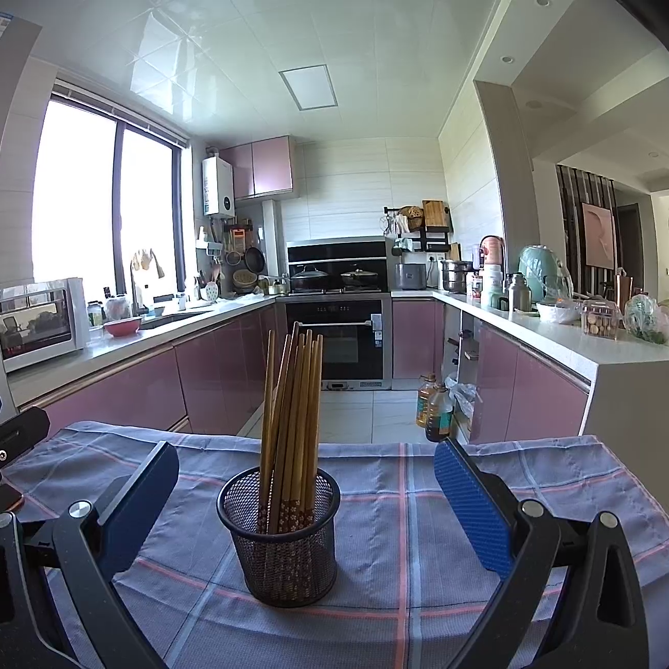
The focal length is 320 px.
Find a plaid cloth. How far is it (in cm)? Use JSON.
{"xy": [406, 598], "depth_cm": 18.8}
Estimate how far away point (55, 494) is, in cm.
30.5
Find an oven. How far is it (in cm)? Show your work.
Pixel: (352, 323)
Endpoints: (335, 294), (337, 390)
Size in the image = sqrt((337 - 335)^2 + (390 - 294)^2) = 96 px
Physical size: about 75.5 cm
Distance from the camera = focal length * physical size / size in the image = 320 * 75.5 / 96 = 251.7 cm
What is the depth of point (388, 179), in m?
2.513
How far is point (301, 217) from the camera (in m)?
2.771
